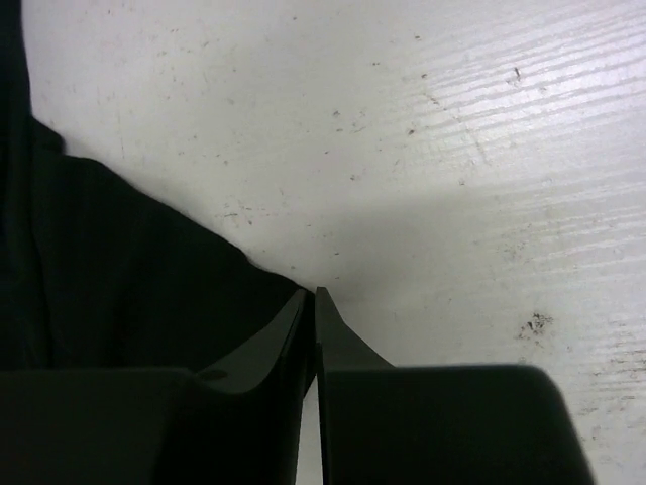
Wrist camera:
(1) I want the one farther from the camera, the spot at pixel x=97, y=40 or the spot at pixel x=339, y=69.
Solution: The spot at pixel x=97, y=40.
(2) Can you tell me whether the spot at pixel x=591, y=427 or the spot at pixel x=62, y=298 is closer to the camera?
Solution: The spot at pixel x=591, y=427.
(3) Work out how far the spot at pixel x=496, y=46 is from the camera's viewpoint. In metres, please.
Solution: 0.120 m.
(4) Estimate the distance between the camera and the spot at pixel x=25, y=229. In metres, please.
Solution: 0.189 m.
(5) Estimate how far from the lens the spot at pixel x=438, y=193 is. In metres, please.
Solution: 0.133 m.
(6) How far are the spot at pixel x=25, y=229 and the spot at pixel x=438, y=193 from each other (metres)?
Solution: 0.191 m.
